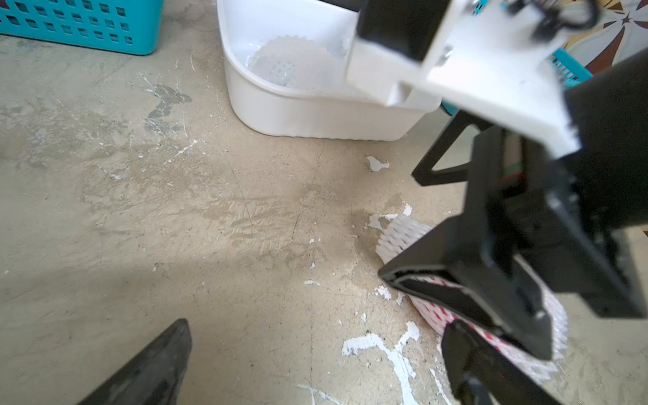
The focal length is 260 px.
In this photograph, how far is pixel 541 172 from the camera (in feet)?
0.292

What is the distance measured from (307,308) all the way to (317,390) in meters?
0.047

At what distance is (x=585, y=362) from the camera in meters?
0.276

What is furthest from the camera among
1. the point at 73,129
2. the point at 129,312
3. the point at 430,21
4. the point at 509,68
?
the point at 73,129

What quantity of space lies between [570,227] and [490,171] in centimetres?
3.1

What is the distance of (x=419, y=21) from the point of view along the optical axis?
0.269 ft

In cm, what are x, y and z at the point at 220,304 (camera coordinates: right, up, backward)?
(-6.9, -6.3, -17.4)

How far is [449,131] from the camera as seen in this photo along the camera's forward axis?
0.177 meters

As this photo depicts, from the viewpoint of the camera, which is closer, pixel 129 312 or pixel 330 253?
pixel 129 312

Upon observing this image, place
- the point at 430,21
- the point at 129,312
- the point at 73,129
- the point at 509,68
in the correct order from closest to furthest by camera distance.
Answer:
the point at 430,21 → the point at 509,68 → the point at 129,312 → the point at 73,129

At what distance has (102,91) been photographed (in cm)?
21.3

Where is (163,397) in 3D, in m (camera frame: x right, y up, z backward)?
(-0.050, -0.057, -0.083)

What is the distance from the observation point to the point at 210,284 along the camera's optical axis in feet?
0.581

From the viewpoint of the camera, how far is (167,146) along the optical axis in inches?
8.34

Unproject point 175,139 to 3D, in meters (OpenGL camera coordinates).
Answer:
(-0.128, 0.051, -0.218)

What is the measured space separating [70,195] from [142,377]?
0.541 feet

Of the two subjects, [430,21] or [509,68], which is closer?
[430,21]

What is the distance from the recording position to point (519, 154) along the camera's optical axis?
10.1 centimetres

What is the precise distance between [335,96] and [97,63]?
8.56 inches

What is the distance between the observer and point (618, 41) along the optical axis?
530mm

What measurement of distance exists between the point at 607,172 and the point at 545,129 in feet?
0.080

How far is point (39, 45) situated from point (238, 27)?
0.175m

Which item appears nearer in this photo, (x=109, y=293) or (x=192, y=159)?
(x=109, y=293)
